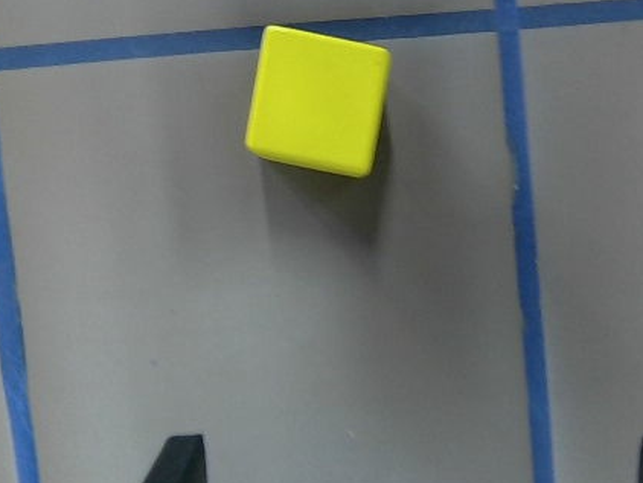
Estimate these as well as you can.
- Grasp planning: width of the block?
- Maybe 1.9 inches.
- From this vantage point, how far off is the block?
- That's 10.6 inches.
